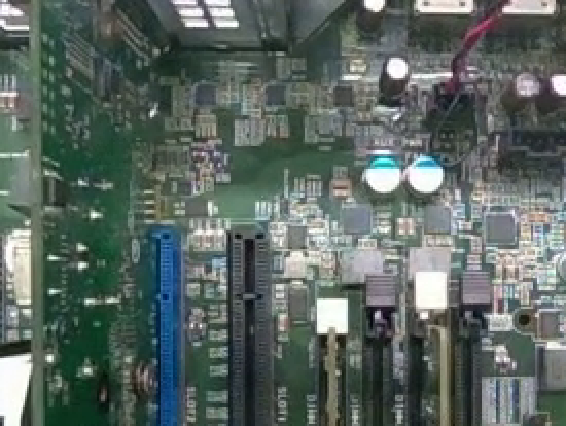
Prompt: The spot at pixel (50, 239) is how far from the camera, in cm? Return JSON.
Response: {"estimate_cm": 12.4}

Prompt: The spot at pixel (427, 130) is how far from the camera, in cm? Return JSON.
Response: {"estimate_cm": 19.0}

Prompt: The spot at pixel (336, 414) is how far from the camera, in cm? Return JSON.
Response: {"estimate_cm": 17.8}

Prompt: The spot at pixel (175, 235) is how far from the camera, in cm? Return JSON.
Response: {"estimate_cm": 18.8}

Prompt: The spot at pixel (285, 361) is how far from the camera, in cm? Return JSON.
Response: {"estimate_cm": 18.6}

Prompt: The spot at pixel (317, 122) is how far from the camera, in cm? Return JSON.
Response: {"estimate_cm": 19.2}

